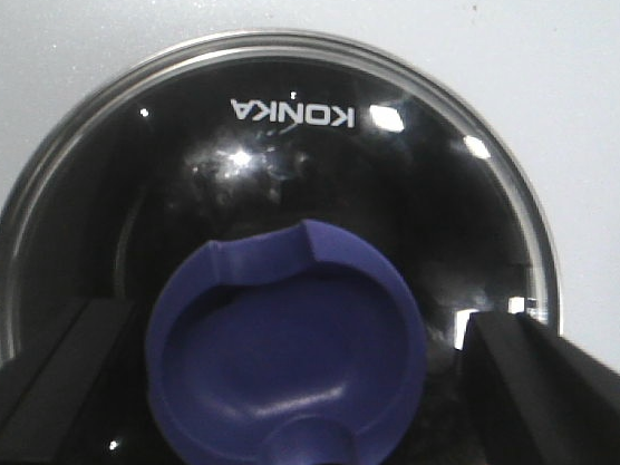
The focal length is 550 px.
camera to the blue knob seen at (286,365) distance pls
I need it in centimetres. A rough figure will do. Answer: Close to 12 cm.
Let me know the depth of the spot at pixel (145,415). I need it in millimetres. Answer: The depth is 150 mm.
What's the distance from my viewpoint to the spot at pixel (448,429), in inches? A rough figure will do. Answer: It's roughly 7 in from the lens.
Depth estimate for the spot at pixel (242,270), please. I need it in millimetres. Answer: Somewhere near 118 mm.
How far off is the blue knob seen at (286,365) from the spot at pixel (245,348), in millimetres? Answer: They're about 10 mm apart.
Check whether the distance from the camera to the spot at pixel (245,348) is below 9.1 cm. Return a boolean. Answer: False
